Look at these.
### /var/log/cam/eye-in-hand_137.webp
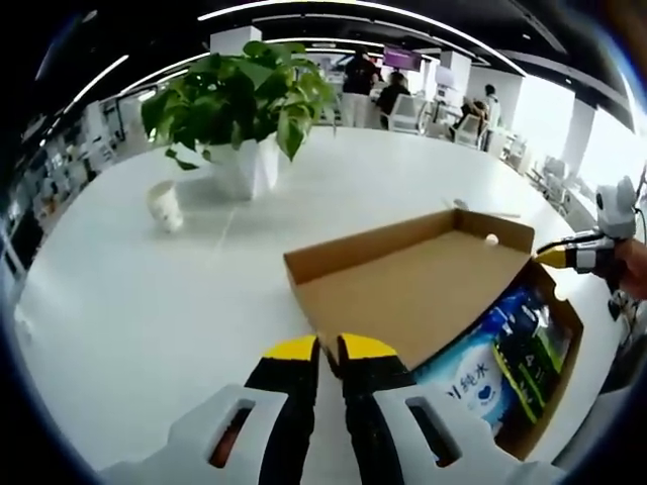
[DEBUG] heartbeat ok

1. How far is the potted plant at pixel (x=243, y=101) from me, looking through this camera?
about 24.4 cm
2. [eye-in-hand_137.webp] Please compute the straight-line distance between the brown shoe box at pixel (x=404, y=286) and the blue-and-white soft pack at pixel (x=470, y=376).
about 11.9 cm
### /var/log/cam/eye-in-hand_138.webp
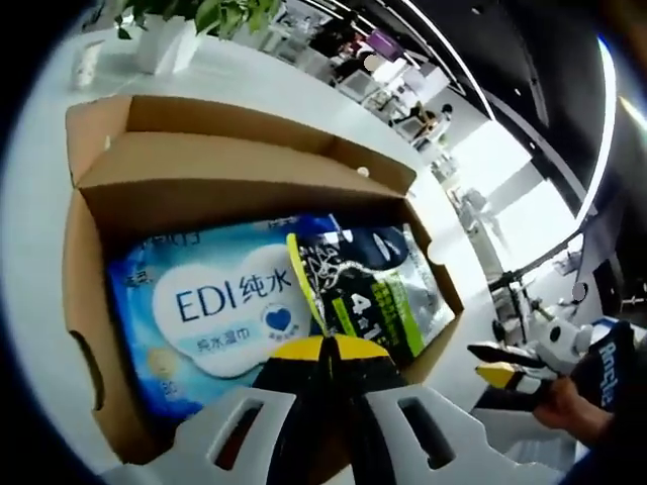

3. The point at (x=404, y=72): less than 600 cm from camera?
yes
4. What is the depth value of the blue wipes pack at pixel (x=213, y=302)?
about 10.8 cm
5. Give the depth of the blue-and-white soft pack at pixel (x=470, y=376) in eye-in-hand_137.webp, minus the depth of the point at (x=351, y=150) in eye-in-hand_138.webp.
-15.7 cm
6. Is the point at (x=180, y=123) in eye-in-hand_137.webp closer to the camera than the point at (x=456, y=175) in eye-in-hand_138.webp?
yes
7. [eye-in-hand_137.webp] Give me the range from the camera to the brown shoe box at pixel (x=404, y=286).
about 20.9 cm
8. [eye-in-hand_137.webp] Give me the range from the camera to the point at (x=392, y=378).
about 6.7 cm
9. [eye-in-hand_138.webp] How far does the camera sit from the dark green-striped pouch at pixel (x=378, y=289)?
about 14.7 cm
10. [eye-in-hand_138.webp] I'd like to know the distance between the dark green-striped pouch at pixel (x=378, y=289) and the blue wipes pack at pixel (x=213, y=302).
about 10.9 cm
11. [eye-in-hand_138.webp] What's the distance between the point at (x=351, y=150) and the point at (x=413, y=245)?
about 17.7 cm
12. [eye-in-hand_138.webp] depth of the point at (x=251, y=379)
about 10.3 cm
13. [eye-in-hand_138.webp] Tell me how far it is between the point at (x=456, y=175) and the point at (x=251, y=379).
about 526.6 cm
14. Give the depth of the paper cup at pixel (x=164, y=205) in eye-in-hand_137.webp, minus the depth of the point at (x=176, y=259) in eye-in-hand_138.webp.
18.0 cm
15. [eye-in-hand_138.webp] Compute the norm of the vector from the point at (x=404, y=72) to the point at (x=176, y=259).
about 423.0 cm
